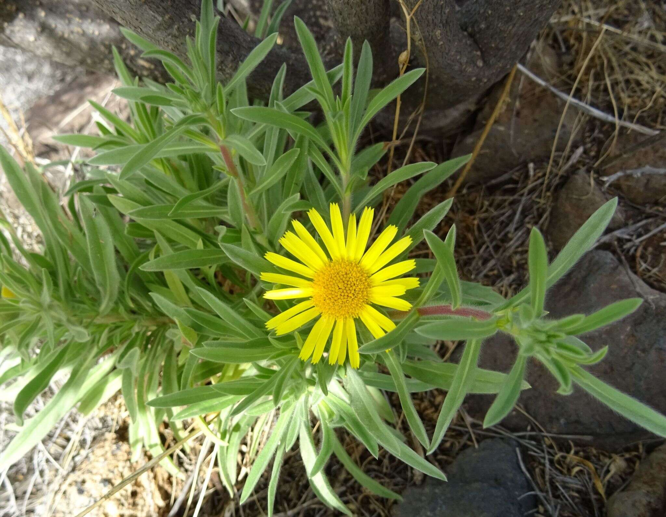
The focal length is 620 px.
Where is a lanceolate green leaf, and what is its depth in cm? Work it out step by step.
Pixel: (449, 374)
Opposite edges: (402, 368), (529, 386)
Apparent size = sqrt((529 - 402)^2 + (386 - 368)^2) = 128 px
True size: about 3.7 cm
Depth = focal length * true size / apparent size = 620 * 3.7 / 128 = 17.9 cm
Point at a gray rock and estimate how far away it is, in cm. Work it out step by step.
Pixel: (521, 123)
Opposite edges: (472, 182), (559, 62)
Apparent size = sqrt((559 - 472)^2 + (182 - 62)^2) = 148 px
True size: about 6.0 cm
Depth = focal length * true size / apparent size = 620 * 6.0 / 148 = 25.1 cm
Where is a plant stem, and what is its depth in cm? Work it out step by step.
Pixel: (445, 312)
Opposite edges: (390, 312), (491, 314)
Apparent size = sqrt((491 - 390)^2 + (314 - 312)^2) = 101 px
True size: about 2.5 cm
Depth = focal length * true size / apparent size = 620 * 2.5 / 101 = 15.3 cm
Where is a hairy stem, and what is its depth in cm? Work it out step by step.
Pixel: (241, 188)
Opposite edges: (222, 145), (257, 230)
Apparent size = sqrt((257 - 222)^2 + (230 - 145)^2) = 92 px
True size: about 2.6 cm
Depth = focal length * true size / apparent size = 620 * 2.6 / 92 = 17.5 cm
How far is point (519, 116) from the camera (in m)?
0.250
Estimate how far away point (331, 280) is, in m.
0.164
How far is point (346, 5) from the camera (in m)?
0.184
